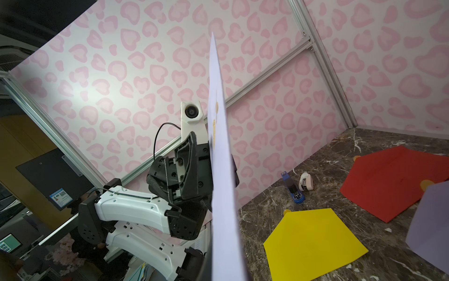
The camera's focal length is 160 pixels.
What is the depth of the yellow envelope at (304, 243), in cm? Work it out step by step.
True size ~ 21.9 cm
Opposite edges: (267, 260), (345, 225)
Size in pixels = sqrt((345 - 267)**2 + (260 - 225)**2) = 85 px
Depth = focal length * true size / size in pixels = 160 * 21.9 / 85 = 41.2 cm
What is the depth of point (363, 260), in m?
0.32
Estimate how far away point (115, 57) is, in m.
0.60
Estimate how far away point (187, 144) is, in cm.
19.7
